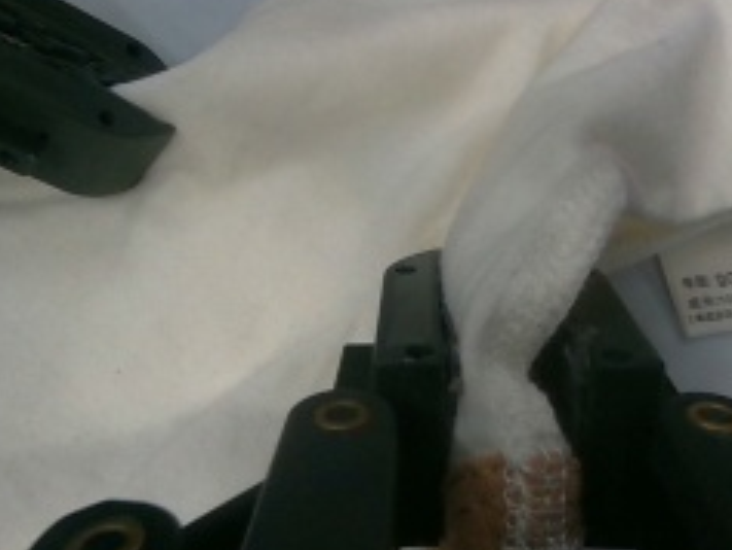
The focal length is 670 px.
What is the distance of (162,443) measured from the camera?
0.106m

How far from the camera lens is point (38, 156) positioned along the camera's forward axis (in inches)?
4.60

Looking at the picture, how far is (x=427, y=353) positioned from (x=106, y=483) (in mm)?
55

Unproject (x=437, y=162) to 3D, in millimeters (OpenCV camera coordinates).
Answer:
(13, -20, 120)

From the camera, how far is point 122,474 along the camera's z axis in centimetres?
10.4

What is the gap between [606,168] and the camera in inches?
3.76

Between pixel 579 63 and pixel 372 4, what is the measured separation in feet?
0.175

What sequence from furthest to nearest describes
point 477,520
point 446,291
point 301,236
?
point 301,236
point 446,291
point 477,520

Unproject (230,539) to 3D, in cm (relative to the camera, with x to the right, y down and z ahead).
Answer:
(-1.3, 2.6, 6.7)

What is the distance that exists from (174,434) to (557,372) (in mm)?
59

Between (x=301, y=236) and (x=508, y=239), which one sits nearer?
(x=508, y=239)

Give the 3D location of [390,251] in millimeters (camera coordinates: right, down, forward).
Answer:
(4, -4, 110)

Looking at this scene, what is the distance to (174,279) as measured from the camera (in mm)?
121

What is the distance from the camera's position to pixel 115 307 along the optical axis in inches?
4.70

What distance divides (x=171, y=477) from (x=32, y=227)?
62 millimetres

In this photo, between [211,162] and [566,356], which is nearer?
[566,356]

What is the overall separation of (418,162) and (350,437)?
6.5cm

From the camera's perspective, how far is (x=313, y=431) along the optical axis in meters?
0.070

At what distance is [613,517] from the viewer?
7.6 centimetres

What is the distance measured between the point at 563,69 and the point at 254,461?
80 millimetres

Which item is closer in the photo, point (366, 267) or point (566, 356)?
point (566, 356)

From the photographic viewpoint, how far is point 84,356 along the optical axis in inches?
4.52

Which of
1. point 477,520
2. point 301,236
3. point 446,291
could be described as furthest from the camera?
point 301,236
